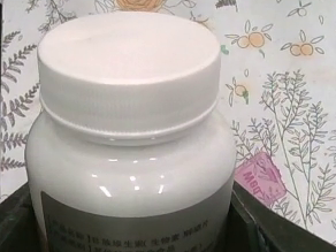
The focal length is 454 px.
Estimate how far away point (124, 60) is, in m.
0.088
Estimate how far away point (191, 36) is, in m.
0.097
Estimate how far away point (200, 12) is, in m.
0.348
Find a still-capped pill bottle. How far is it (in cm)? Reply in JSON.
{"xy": [129, 191], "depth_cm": 8.9}
